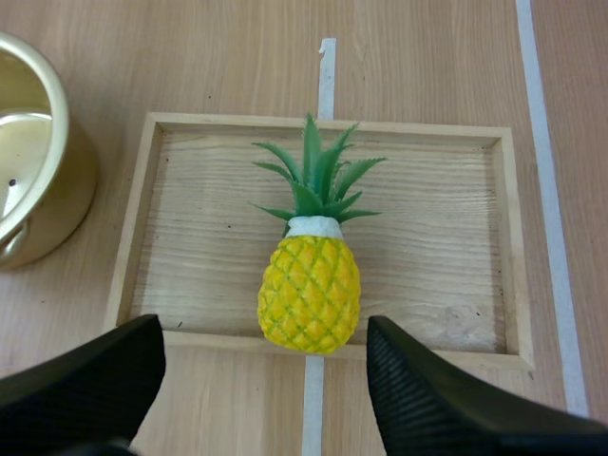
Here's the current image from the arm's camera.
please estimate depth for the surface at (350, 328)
Approx. 19.5 cm.
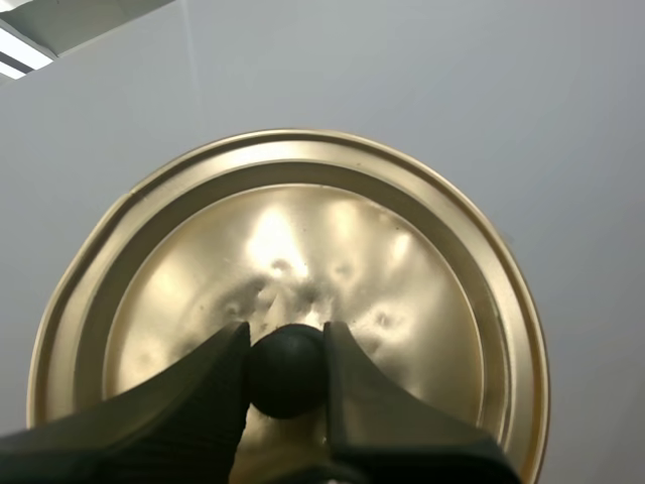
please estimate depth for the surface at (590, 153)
Approx. 23.3 cm.
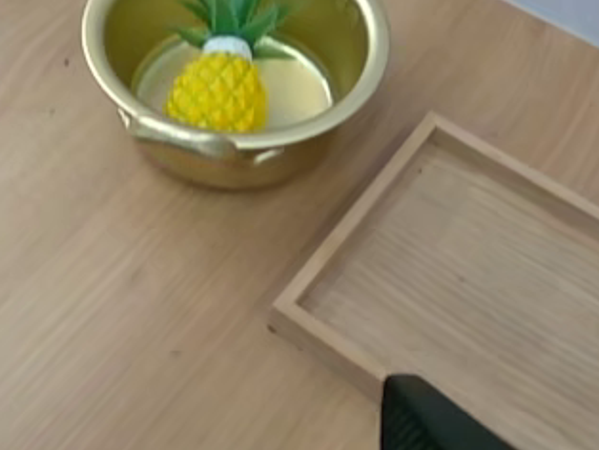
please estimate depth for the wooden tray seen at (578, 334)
Approx. 38.9 cm.
